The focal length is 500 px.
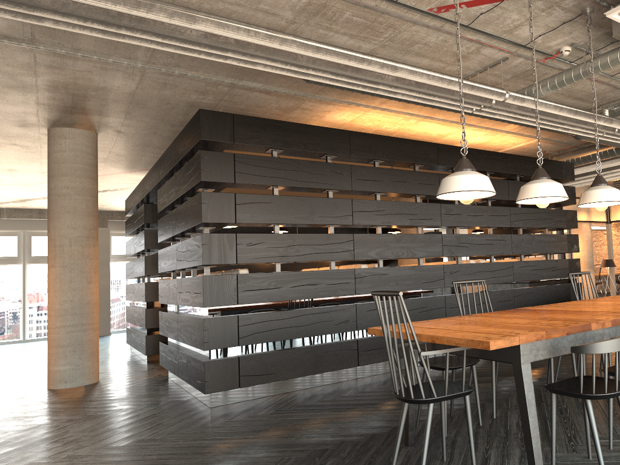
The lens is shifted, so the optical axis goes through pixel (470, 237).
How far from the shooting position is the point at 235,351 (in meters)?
4.74

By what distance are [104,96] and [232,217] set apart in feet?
6.58

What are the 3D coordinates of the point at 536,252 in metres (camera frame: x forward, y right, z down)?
(7.41, 0.98, 0.21)

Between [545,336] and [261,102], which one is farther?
[261,102]

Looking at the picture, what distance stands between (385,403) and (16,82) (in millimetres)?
4566

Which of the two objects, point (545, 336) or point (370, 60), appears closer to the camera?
point (545, 336)

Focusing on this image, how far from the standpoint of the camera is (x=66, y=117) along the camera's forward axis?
5736mm

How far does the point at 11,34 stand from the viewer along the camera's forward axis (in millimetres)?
3843

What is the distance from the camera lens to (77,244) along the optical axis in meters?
6.05

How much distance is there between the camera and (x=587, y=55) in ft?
15.8

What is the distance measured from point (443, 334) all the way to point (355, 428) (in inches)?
61.9

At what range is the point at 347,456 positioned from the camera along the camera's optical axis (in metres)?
3.15

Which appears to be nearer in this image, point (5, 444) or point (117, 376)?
point (5, 444)

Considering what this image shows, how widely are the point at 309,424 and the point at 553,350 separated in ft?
7.41

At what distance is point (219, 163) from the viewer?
4.74 m

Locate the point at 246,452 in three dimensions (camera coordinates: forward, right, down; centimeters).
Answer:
(332, -146, 142)

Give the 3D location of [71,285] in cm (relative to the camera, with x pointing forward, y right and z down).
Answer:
(598, -473, 57)

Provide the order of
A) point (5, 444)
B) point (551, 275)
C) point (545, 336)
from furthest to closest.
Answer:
point (551, 275) > point (5, 444) > point (545, 336)

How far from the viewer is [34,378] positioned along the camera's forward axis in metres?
6.73

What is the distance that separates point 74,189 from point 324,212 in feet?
10.9

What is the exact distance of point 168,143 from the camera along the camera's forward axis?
276 inches

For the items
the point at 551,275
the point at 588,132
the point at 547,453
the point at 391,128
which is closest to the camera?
the point at 547,453

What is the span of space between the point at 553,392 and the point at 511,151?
638 cm
